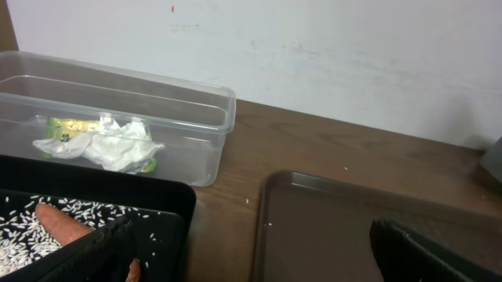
Should the hand be moved left or right to match up with the black tray near column 32, row 177?
Left

In the direction the gripper is pointing, how far off is the black tray near column 32, row 177? (Unit: inches)
6.1 inches

